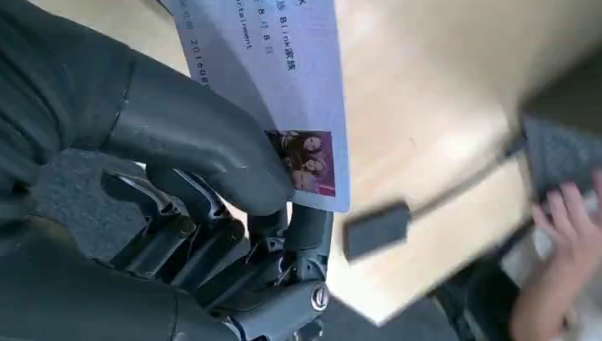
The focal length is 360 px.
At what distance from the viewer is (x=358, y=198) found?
1.350 feet

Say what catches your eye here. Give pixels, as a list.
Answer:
- card (284, 84)

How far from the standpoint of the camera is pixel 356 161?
0.369 m

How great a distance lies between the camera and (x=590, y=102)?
386 millimetres

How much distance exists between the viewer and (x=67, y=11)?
19.0cm
